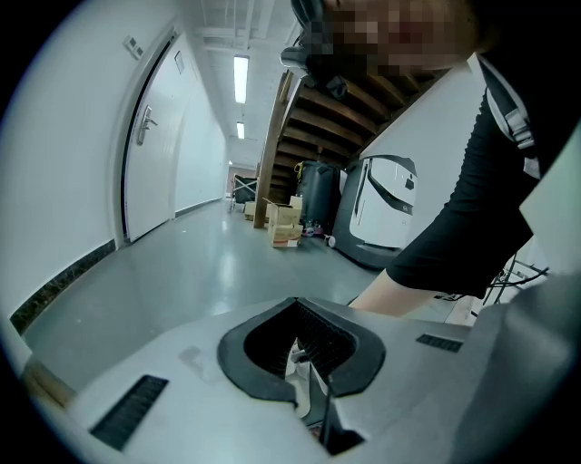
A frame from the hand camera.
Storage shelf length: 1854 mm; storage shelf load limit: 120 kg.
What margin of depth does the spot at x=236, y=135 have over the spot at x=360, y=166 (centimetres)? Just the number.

252

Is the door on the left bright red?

No, the door on the left is white.

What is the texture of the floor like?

The floor is smooth, grey and somewhat shiny.

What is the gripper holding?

Nothing clearly visible

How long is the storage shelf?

1854 mm

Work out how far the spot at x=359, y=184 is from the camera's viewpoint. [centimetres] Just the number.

124

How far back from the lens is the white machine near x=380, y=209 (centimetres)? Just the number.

105

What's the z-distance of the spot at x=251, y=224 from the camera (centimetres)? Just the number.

213

